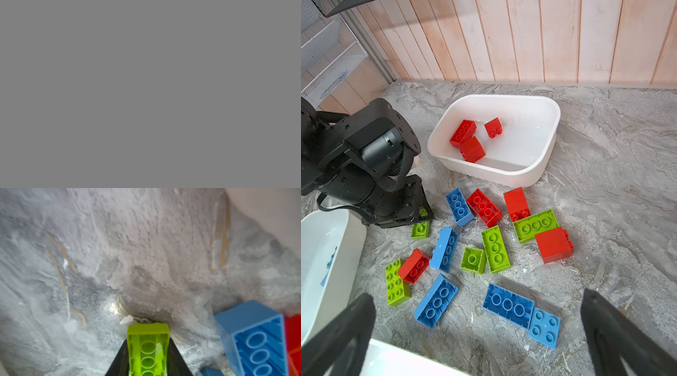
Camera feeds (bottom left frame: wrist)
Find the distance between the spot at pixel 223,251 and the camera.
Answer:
It's 7.5 centimeters away.
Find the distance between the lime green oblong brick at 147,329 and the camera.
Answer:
It's 8.2 centimeters away.
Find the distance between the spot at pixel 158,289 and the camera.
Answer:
It's 8.4 centimeters away.
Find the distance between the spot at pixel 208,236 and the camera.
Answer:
It's 7.2 centimeters away.
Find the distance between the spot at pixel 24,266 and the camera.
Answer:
It's 7.8 centimeters away.
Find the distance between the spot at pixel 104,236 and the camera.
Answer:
It's 7.2 centimeters away.
